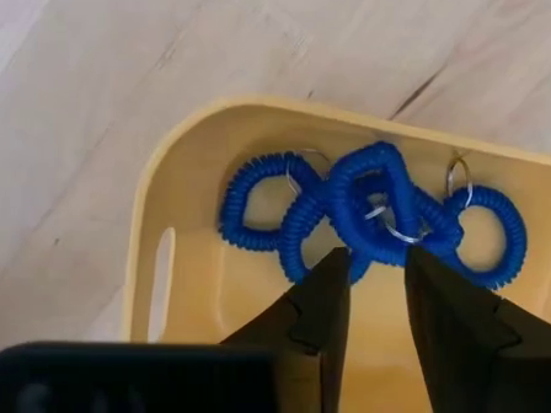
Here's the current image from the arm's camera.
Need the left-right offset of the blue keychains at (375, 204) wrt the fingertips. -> 0.5 inches right
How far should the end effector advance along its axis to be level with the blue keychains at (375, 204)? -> 3.0 inches
